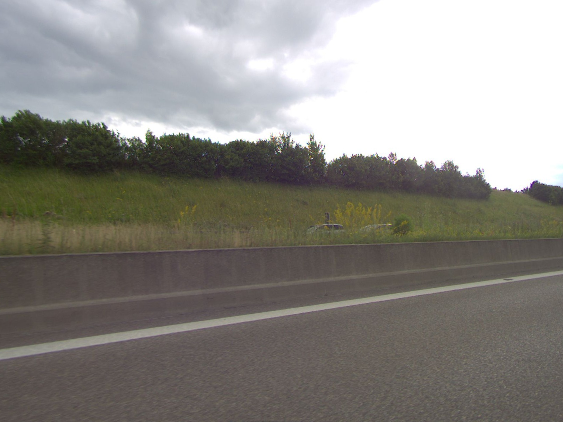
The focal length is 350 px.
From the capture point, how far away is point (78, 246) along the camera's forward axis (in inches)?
202

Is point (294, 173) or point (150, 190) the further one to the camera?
point (294, 173)

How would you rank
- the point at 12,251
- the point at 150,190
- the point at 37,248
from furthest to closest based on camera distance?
the point at 150,190
the point at 37,248
the point at 12,251

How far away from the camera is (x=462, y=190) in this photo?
2786 inches

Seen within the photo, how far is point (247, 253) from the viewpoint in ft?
19.4

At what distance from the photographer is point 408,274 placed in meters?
7.93

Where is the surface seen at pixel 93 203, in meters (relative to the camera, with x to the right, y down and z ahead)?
(-17.04, -0.69, 30.77)

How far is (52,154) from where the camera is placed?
34.4m

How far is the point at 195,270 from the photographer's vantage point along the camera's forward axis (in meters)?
5.34

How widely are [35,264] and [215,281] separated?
8.01ft

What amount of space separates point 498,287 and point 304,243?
4.38m

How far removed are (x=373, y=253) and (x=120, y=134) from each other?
126 feet

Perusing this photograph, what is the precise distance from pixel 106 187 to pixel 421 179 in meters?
53.7

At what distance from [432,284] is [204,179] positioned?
1459 inches

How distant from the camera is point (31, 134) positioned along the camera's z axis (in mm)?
33165

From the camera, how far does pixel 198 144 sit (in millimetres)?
42204

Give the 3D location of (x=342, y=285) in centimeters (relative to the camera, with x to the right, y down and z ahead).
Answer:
(118, 139, 684)

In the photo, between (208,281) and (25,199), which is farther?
(25,199)

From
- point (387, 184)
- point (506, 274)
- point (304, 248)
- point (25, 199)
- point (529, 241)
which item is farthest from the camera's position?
point (387, 184)

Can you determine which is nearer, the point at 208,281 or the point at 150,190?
the point at 208,281

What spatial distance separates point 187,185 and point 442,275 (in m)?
34.2

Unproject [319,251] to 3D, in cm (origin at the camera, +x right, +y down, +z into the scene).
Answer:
(74, 75, 675)

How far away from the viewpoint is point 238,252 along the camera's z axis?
5814mm
